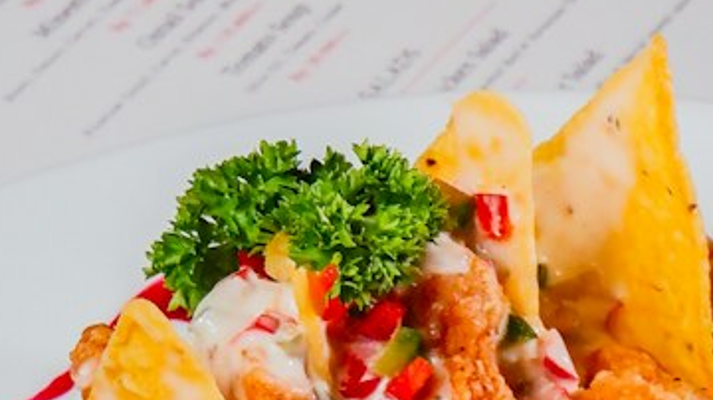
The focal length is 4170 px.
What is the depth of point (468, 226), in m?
0.736
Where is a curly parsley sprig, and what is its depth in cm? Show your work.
Position in the image: (307, 216)
Edges: (159, 236), (450, 206)
Apparent size = sqrt((450 - 159)^2 + (236 - 206)^2) = 293 px
Real size: about 5.1 cm
Depth = focal length * real size / apparent size = 4170 * 5.1 / 293 = 72.6 cm
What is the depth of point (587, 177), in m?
0.754
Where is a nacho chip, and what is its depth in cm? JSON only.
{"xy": [632, 236], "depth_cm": 74.6}
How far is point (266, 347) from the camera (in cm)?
71.7
